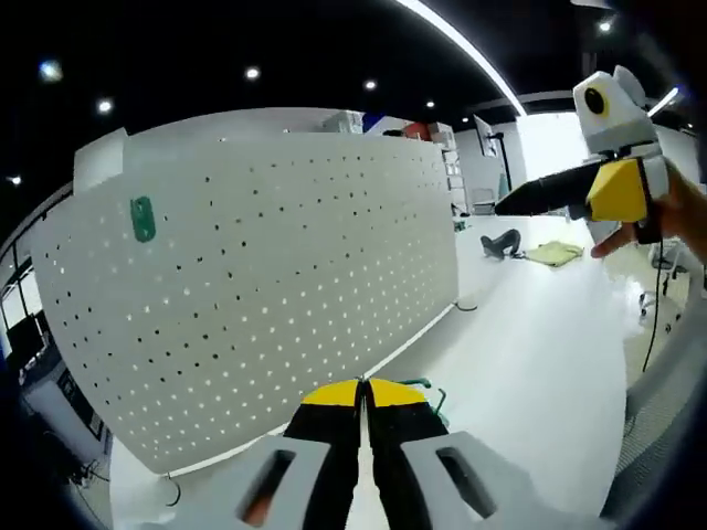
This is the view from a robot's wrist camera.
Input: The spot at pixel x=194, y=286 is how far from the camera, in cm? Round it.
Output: 20
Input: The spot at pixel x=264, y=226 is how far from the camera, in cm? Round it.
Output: 24
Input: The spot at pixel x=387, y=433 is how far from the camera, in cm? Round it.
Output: 6
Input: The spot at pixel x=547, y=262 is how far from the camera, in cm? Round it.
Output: 59
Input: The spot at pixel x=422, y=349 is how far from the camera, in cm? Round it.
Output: 40
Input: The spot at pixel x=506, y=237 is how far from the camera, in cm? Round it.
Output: 77
